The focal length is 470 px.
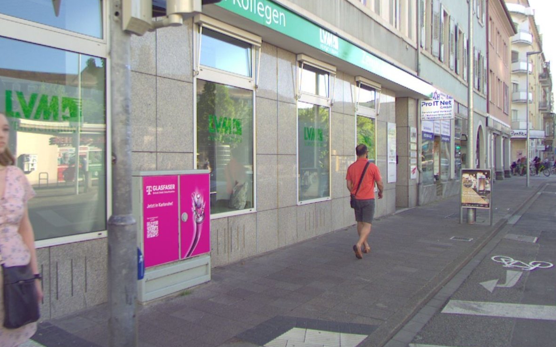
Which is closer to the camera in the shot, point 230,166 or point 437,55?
point 230,166

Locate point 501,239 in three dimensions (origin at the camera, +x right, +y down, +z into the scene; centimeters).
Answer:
(420, 121, 945)

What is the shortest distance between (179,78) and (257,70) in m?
1.82

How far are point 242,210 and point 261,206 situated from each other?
0.50 m

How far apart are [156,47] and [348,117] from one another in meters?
5.82

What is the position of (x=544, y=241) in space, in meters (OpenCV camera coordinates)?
(5.04, 1.23, 9.57)

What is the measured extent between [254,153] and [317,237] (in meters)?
2.42

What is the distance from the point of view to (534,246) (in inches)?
351

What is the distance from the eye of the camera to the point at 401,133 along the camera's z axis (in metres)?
14.6

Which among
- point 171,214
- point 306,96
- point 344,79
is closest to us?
point 171,214

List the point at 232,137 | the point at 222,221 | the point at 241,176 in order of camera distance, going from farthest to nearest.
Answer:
the point at 241,176, the point at 232,137, the point at 222,221

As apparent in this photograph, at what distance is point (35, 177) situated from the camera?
2.30 meters

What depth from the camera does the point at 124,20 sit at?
2.37 metres

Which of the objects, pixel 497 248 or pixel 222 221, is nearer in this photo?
pixel 222 221

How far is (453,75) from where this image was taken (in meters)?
19.7

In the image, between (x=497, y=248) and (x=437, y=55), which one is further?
(x=437, y=55)

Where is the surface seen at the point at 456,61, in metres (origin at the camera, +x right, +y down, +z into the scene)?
(7.19, -4.43, 19.86)

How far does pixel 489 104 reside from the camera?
28113mm

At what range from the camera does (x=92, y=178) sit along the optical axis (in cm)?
487

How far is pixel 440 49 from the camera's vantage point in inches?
677

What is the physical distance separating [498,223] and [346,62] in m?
5.04

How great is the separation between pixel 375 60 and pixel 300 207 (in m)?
3.94

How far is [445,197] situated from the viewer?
17580mm
